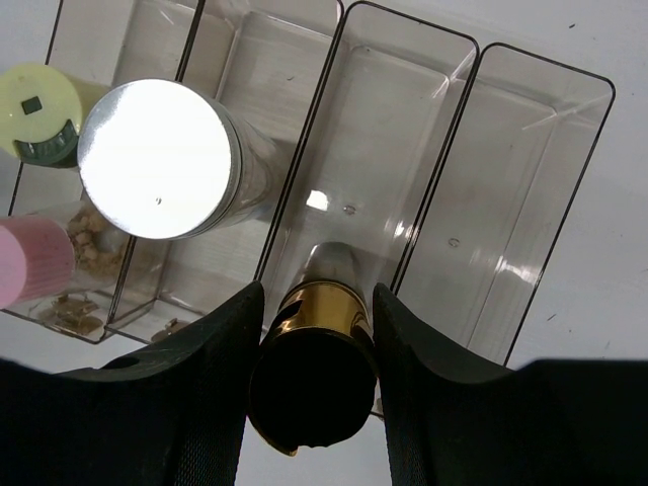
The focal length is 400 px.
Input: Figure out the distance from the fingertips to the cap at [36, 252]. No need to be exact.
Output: 6 inches
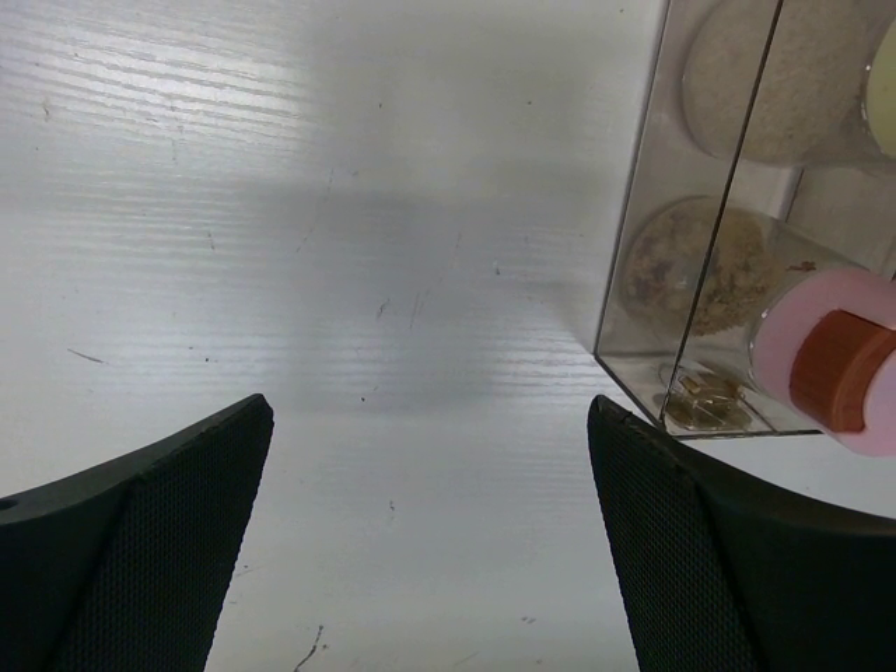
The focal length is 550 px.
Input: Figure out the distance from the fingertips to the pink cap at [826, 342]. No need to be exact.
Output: 4 inches
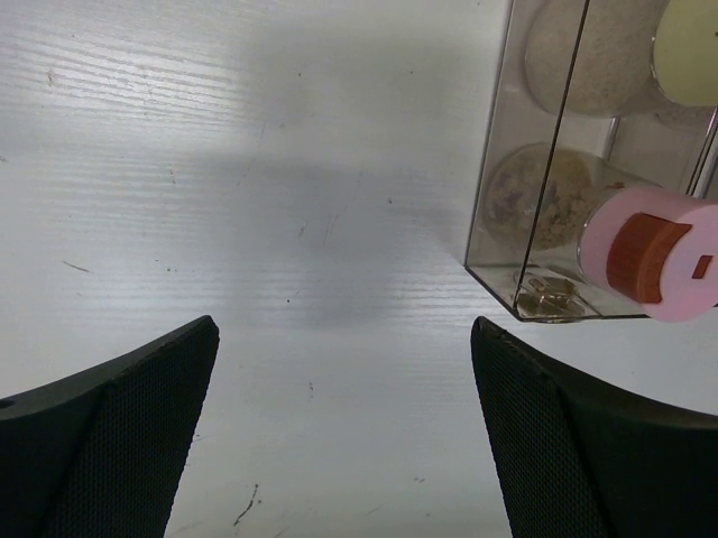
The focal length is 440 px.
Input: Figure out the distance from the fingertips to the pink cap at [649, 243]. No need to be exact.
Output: 4 inches
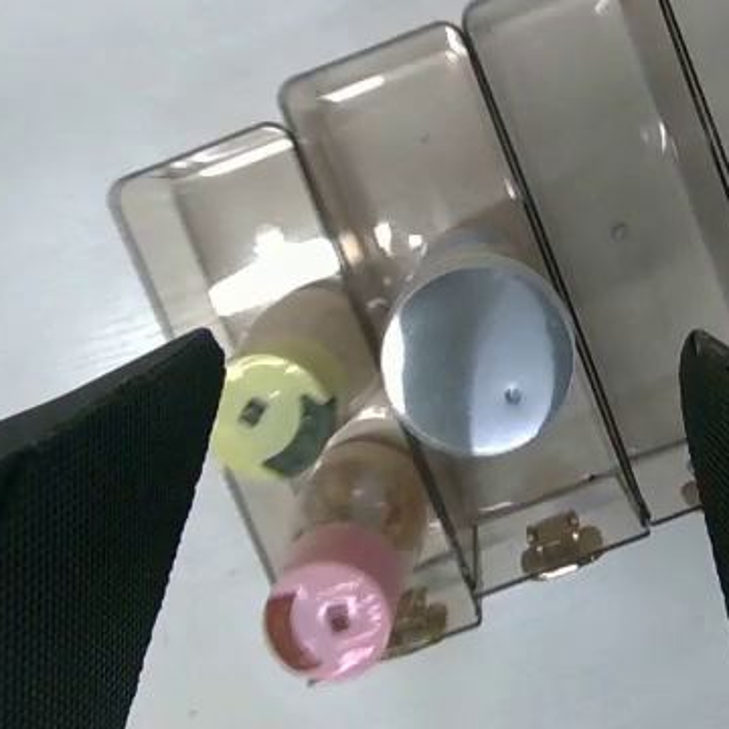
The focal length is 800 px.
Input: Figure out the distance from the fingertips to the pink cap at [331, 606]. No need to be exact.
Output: 7 inches
